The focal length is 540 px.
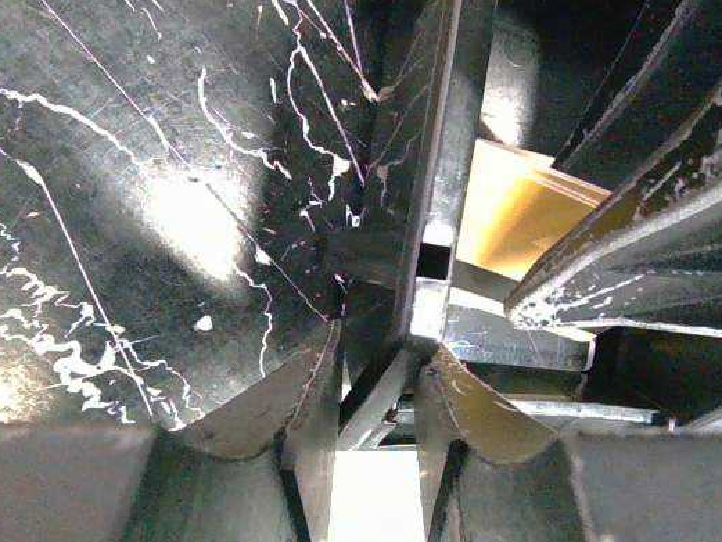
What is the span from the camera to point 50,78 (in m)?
0.143

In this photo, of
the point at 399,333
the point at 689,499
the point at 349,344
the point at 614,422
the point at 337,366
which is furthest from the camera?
the point at 614,422

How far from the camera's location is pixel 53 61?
143mm

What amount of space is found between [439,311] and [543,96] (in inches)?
5.40

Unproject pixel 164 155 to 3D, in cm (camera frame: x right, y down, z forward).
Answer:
(-5.6, -3.3, 15.7)

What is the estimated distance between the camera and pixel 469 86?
105 mm

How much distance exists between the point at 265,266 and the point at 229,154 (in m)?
0.036

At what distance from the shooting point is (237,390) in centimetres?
17.3

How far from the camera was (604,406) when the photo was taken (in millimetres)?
178

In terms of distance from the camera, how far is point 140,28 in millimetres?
150

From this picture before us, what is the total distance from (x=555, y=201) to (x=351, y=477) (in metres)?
0.121

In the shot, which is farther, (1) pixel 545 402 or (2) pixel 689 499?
(1) pixel 545 402

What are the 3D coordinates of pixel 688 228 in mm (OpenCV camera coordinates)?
(59, -8, 94)

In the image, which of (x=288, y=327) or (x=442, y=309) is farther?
(x=288, y=327)

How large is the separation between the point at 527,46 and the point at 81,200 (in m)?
0.162

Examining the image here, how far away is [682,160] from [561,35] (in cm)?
13.8

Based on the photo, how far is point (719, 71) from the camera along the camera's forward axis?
108mm

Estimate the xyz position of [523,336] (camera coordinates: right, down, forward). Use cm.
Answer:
(5.7, 2.3, 18.9)

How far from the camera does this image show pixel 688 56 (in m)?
0.106

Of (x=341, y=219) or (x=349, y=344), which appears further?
(x=341, y=219)

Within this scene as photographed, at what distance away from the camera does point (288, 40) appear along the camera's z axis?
16.8 cm

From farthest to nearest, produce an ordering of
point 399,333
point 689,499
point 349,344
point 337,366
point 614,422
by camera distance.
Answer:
point 614,422
point 349,344
point 337,366
point 399,333
point 689,499

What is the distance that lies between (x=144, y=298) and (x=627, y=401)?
160 mm
